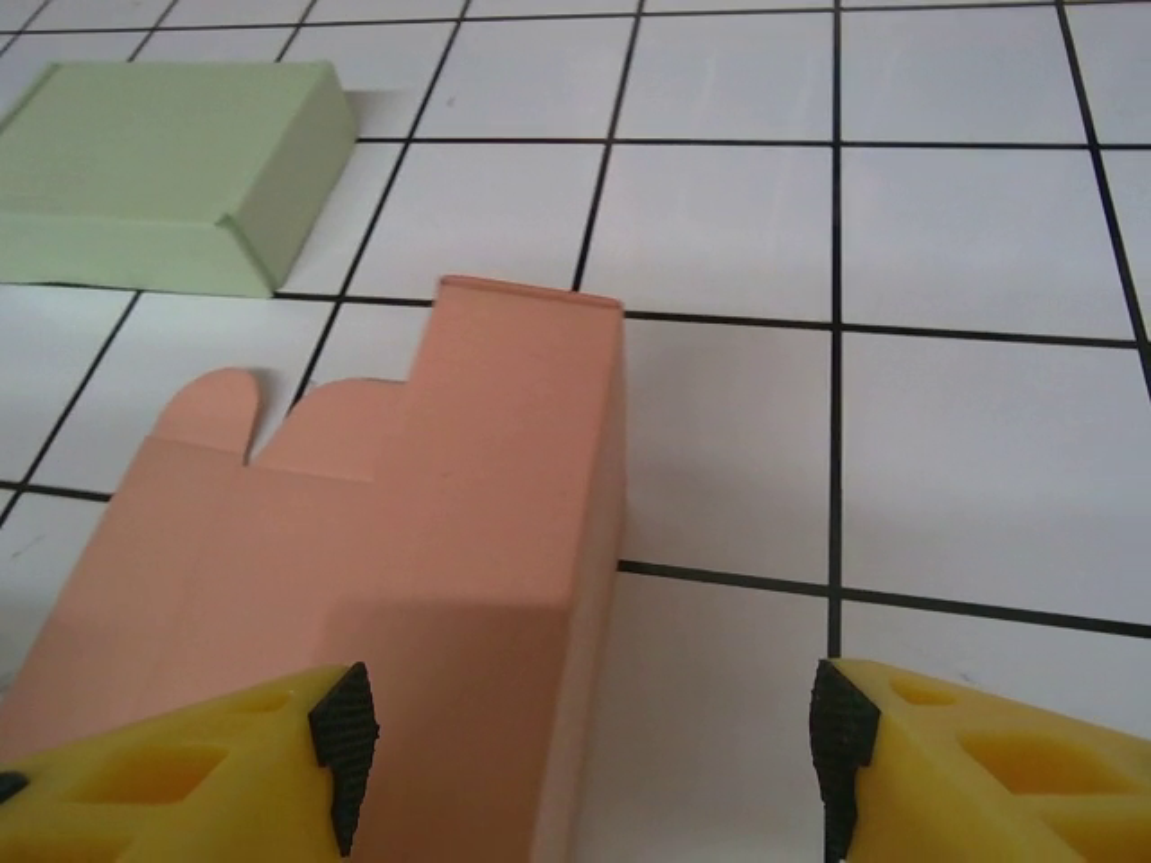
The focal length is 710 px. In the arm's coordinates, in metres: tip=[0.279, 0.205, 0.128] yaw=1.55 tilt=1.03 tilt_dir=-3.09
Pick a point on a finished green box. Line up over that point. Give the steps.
Finished green box: pixel (182, 178)
Spot straight below the gripper: (650, 795)
Gap right in the image ≈ -0.172 m
Gap up in the image ≈ 0.225 m
Image right, in the arm's axes = (cos(yaw), sin(yaw)) = (cos(1.55), sin(1.55)) = (0.021, 1.000)
Image up, in the arm's axes = (-sin(yaw), cos(yaw)) = (-1.000, 0.021)
Move = gap right · image right + gap up · image up = -0.172 · (0.021, 1.000) + 0.225 · (-1.000, 0.021) = (-0.229, -0.167) m
Goal = tip + move = (0.279, 0.205) + (-0.229, -0.167) = (0.050, 0.038) m
Length of the move = √((-0.229)² + (-0.167)²) = 0.283 m
Lined up already (within 0.02 m)? 0.283 ≥ 0.02, so no
